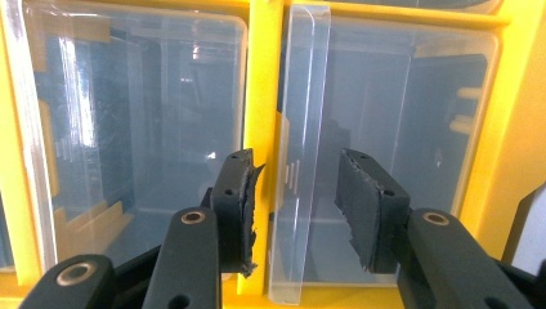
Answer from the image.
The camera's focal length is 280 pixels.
(1) What's the distance from my viewpoint to point (264, 247)? A rough figure will do.
Solution: 0.12 meters
(2) How far is it from point (280, 277) over to point (344, 27)? A rough figure will do.
Solution: 0.10 meters
(3) Is the separation between point (59, 151) and the camera under 0.082 meters? True or false?
Solution: false
(4) Can you tell how far point (486, 202) is from the camera? A rough figure will do.
Solution: 0.11 meters
(5) What's the range from the camera to point (280, 277)? A rough figure will do.
Solution: 0.12 meters
(6) If I'm looking through this camera, how far away is point (277, 19)? A rough figure will do.
Solution: 0.10 meters
(7) Point (255, 138) closer than 0.07 meters to the lens? True or false?
Solution: false
(8) What is the true 3D distance from point (59, 151) to point (255, 138)? A rough figure will do.
Solution: 0.08 meters
